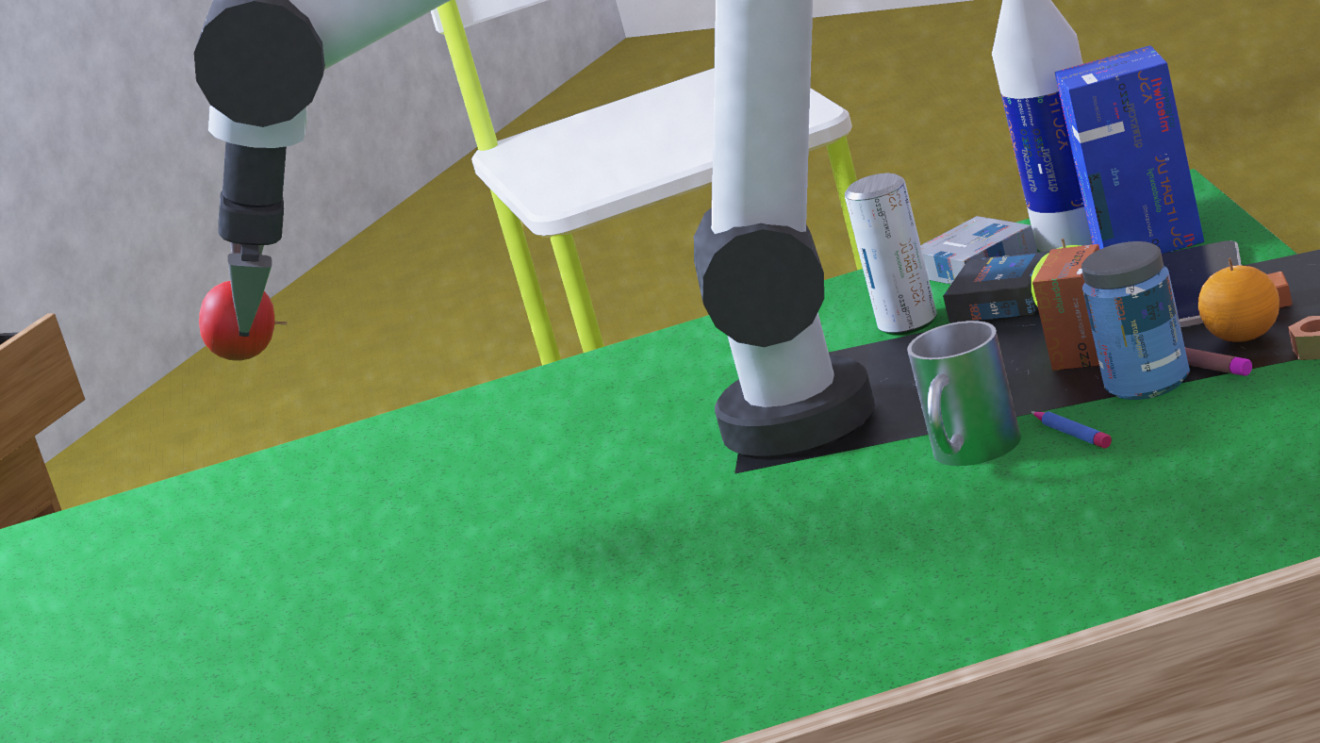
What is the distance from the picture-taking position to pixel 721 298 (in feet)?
7.899

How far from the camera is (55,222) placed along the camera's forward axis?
16.040 ft

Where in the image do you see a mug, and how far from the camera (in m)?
[965,393], 2.322 m

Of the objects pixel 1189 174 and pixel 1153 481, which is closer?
pixel 1153 481

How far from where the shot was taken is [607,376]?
272.6cm

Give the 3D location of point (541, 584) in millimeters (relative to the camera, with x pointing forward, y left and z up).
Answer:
(2348, 92, -165)

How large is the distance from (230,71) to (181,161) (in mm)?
2888

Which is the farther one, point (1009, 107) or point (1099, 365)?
point (1009, 107)

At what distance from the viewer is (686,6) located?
6265mm

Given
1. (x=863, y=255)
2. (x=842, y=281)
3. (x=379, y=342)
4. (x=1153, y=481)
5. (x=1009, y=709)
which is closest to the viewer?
(x=1009, y=709)

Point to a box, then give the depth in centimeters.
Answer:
(993, 288), 260.2 centimeters

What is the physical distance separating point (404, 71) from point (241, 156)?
335.8 cm

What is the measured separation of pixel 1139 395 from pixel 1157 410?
0.081 feet

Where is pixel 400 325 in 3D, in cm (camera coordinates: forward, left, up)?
(502.4, 43.1, 7.6)

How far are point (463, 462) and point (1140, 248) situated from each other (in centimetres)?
63.0

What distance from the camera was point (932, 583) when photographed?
2.173m

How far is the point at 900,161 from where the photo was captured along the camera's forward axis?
513.6 centimetres

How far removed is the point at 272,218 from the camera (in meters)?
2.387

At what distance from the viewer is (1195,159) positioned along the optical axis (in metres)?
4.765
